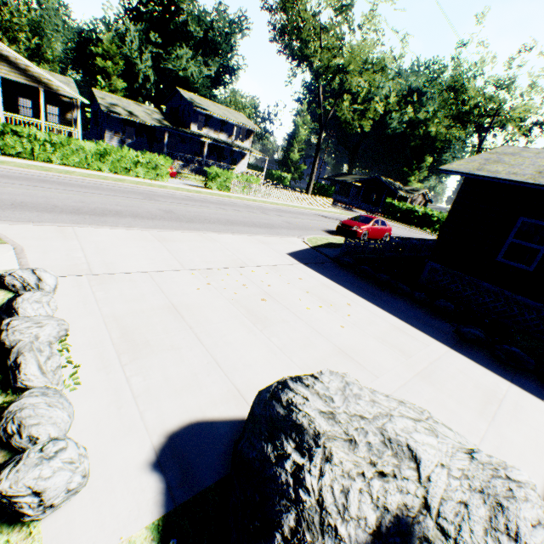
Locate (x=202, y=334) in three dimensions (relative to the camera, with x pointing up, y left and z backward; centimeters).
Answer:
(-113, 125, -493)

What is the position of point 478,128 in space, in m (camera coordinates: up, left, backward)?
(22.26, -32.04, -42.28)

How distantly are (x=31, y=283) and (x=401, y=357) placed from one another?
7.23 m

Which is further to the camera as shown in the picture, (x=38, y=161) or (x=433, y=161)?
(x=433, y=161)

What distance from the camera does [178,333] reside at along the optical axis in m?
4.78

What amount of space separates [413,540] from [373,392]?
5.32ft

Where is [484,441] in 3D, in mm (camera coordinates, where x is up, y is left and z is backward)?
(-2598, -3263, -4168)

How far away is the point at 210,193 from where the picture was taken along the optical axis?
2161cm

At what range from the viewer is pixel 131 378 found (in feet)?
12.0

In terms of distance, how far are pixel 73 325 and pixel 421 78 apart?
85.8 meters

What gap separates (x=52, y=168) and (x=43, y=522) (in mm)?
18559

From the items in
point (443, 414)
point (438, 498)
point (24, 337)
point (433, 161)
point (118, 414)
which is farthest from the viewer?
point (433, 161)

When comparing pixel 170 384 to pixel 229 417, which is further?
pixel 170 384

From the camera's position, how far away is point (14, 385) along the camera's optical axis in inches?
118

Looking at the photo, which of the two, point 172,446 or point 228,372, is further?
point 228,372

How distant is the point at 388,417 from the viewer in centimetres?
246

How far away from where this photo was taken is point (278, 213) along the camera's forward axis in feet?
68.8

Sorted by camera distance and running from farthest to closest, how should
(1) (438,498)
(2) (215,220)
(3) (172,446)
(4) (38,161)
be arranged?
(4) (38,161)
(2) (215,220)
(3) (172,446)
(1) (438,498)

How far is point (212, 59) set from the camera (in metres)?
47.3

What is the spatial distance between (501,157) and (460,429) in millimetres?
11726

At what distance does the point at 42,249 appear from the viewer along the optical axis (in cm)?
633

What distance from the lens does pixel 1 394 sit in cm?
304

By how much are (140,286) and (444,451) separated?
19.0 ft
